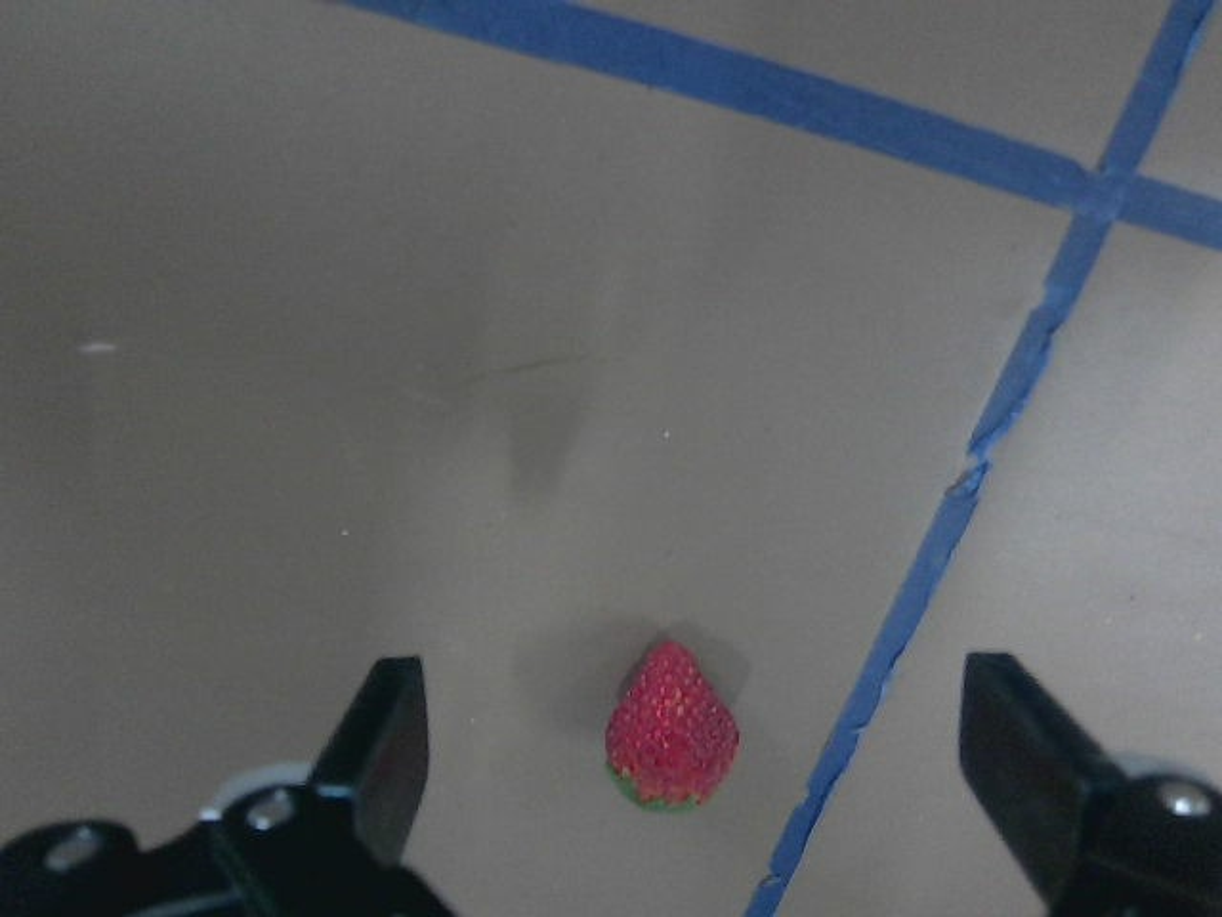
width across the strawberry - 2.9 centimetres
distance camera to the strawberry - 20.9 centimetres
